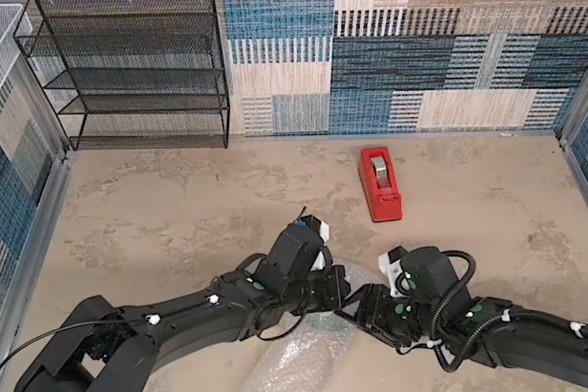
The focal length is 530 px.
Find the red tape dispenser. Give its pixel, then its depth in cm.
(375, 166), 107.9 cm
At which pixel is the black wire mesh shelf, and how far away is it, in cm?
(126, 70), 112.1 cm
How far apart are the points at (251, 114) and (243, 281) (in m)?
0.616
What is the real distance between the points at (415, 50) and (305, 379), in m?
0.684
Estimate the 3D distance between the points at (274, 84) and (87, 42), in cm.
39.0
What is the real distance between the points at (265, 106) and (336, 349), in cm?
58.2
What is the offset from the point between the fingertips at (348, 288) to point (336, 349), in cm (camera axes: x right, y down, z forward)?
-2.3, 9.0, -4.0
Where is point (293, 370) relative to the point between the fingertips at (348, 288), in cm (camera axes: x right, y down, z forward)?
-9.3, 13.6, -0.4
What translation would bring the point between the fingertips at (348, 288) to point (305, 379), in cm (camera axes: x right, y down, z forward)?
-7.3, 14.8, -1.3
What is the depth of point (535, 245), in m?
1.042
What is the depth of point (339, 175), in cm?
116.4
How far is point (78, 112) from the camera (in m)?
1.176
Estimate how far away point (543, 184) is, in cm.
114.8
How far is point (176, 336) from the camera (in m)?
0.531
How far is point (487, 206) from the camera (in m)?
1.111
